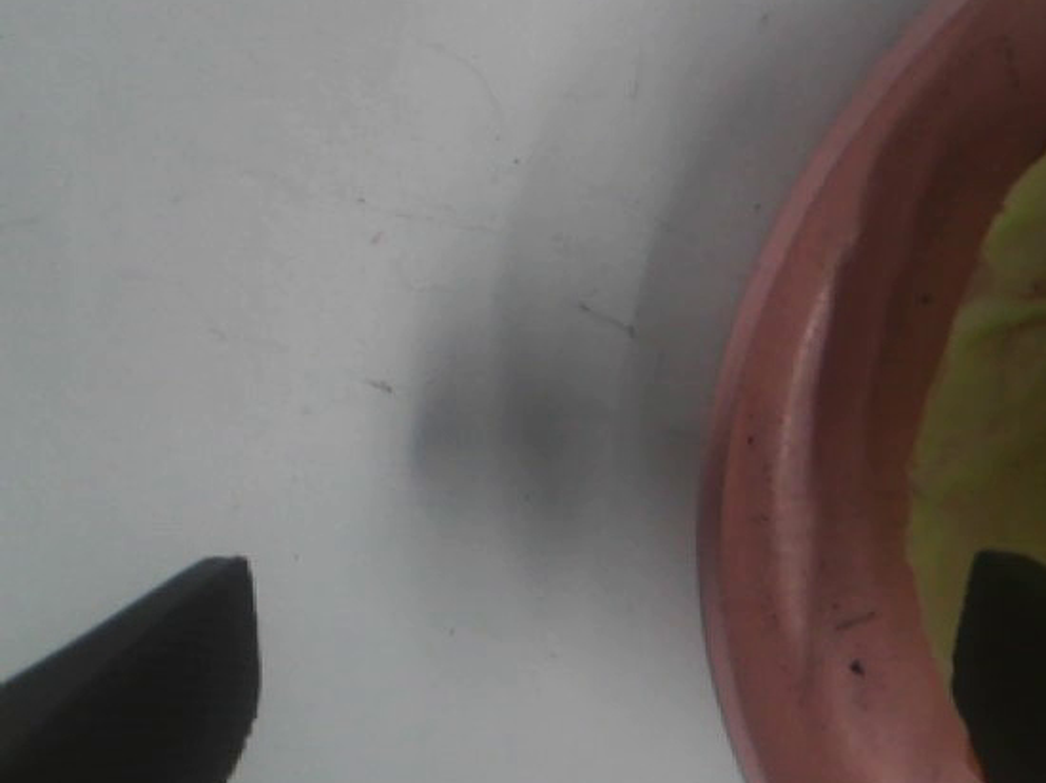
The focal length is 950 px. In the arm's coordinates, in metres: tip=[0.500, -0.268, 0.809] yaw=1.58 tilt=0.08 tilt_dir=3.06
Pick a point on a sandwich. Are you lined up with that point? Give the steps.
Sandwich: pixel (1027, 379)
Going straight down, the gripper lands at: (599, 462)
Gap right in the picture: about 0.065 m
Gap up in the picture: about 0.023 m
Picture right, in the arm's axes = (cos(yaw), sin(yaw)) = (cos(1.58), sin(1.58)) = (-0.009, 1.000)
Picture up, in the arm's axes = (-sin(yaw), cos(yaw)) = (-1.000, -0.009)
Move = gap right * picture right + gap up * picture up = 0.065 * (-0.009, 1.000) + 0.023 * (-1.000, -0.009) = (-0.024, 0.065) m
Target = tip + move = (0.500, -0.268) + (-0.024, 0.065) = (0.476, -0.203) m
Length of the move = sqrt((-0.024)^2 + 0.065^2) = 0.069 m
Lined up (within 0.02 m)? 0.069 >= 0.02, so no
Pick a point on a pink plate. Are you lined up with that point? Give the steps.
Pink plate: pixel (799, 531)
Going straight down, the gripper lands at: (599, 462)
Gap right in the picture: about 0.035 m
Gap up in the picture: about -0.007 m
Picture right, in the arm's axes = (cos(yaw), sin(yaw)) = (cos(1.58), sin(1.58)) = (-0.009, 1.000)
Picture up, in the arm's axes = (-sin(yaw), cos(yaw)) = (-1.000, -0.009)
Move = gap right * picture right + gap up * picture up = 0.035 * (-0.009, 1.000) + (-0.007) * (-1.000, -0.009) = (0.007, 0.035) m
Target = tip + move = (0.500, -0.268) + (0.007, 0.035) = (0.507, -0.233) m
Length of the move = sqrt(0.007^2 + 0.035^2) = 0.036 m
Lined up (within 0.02 m)? 0.036 >= 0.02, so no
